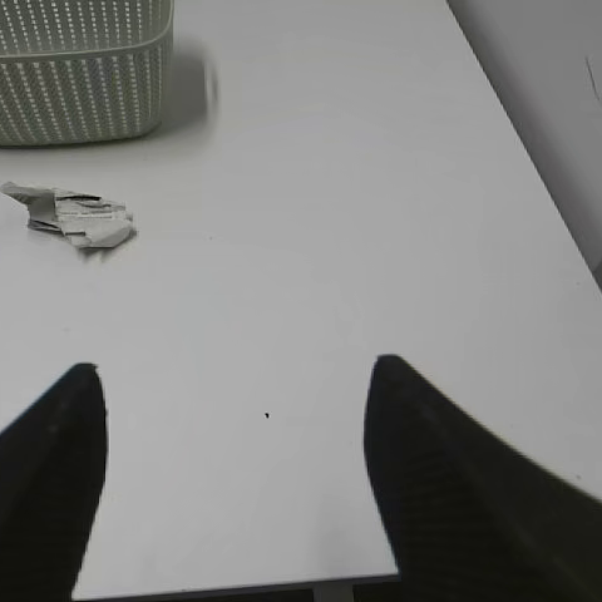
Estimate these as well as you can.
**What do the fingertips have to move, sideways, up/down and forward/back, to reach the basket at pixel x=11, y=72 in cm?**
15.3 to the left, 2.4 up, 36.4 forward

**which way to nudge the arm for the paper at pixel x=95, y=222, left or right**
left

**I need the approach-axis distance from the fingertips to the paper at pixel x=95, y=222. Use cm. Number only.**
32.6

